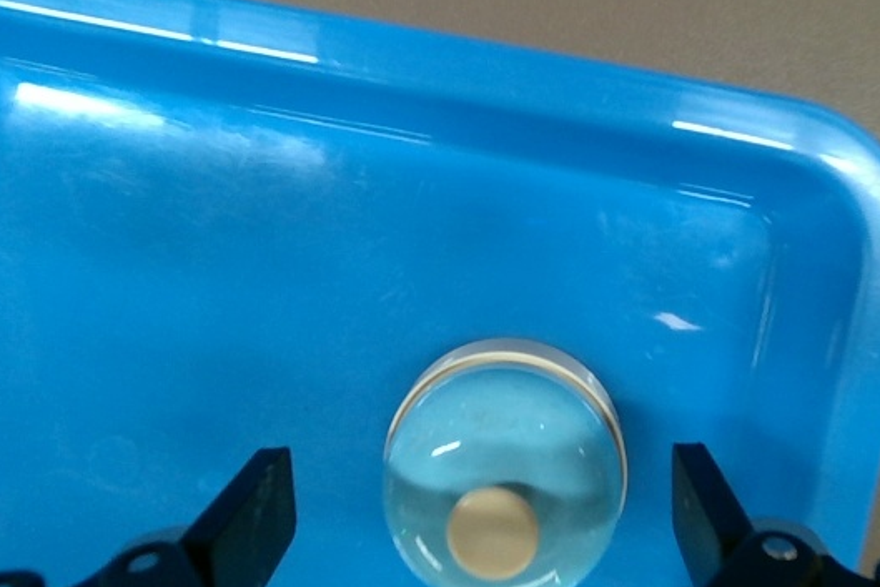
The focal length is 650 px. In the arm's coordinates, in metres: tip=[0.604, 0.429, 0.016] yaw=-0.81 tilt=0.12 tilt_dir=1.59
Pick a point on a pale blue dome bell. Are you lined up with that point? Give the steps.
Pale blue dome bell: pixel (504, 474)
Where the gripper would land: (482, 456)
Offset right in the image ≈ 0.009 m
Offset up in the image ≈ 0.005 m, after correcting for the viewing angle (in raw pixels, the point is below the landing spot)
Image right, in the arm's axes = (cos(yaw), sin(yaw)) = (cos(-0.81), sin(-0.81)) = (0.689, -0.724)
Image up, in the arm's axes = (-sin(yaw), cos(yaw)) = (0.724, 0.689)
Move = offset right · image right + offset up · image up = 0.009 · (0.689, -0.724) + 0.005 · (0.724, 0.689) = (0.010, -0.003) m
Target = tip + move = (0.604, 0.429) + (0.010, -0.003) = (0.614, 0.426) m
Distance to move = √(0.010² + (-0.003)²) = 0.010 m
Lined up (within 0.02 m)? 0.010 < 0.02, so yes
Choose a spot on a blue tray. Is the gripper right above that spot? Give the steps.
Blue tray: pixel (879, 318)
Where the gripper would land: (482, 456)
Offset right in the image ≈ 0.092 m
Offset up in the image ≈ 0.038 m
Image right, in the arm's axes = (cos(yaw), sin(yaw)) = (cos(-0.81), sin(-0.81)) = (0.689, -0.724)
Image up, in the arm's axes = (-sin(yaw), cos(yaw)) = (0.724, 0.689)
Move = offset right · image right + offset up · image up = 0.092 · (0.689, -0.724) + 0.038 · (0.724, 0.689) = (0.091, -0.040) m
Target = tip + move = (0.604, 0.429) + (0.091, -0.040) = (0.695, 0.389) m
Distance to move = √(0.091² + (-0.040)²) = 0.099 m
Lined up (within 0.02 m)? 0.099 ≥ 0.02, so no
